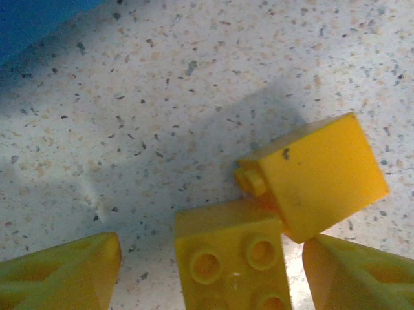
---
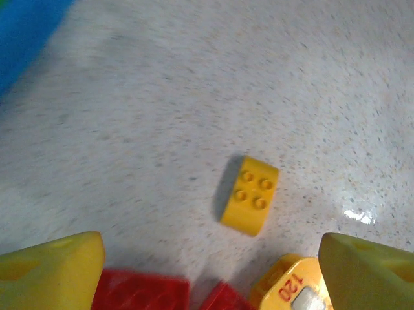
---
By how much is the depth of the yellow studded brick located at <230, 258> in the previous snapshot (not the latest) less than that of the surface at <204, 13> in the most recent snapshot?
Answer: 20 centimeters
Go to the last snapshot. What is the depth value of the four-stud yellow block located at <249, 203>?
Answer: 20 centimeters
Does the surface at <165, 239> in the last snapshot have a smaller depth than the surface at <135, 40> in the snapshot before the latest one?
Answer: no
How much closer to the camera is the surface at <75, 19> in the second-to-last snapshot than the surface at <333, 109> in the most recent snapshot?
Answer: 15 centimeters
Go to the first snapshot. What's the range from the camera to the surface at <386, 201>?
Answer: 12 centimeters
